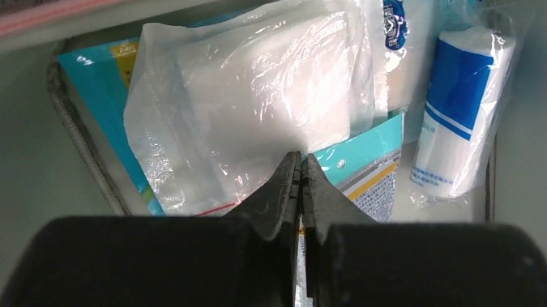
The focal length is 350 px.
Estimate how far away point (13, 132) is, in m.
0.114
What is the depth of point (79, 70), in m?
0.129
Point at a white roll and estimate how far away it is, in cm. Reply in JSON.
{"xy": [474, 52], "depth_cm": 14.5}
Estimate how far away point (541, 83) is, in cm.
15.9
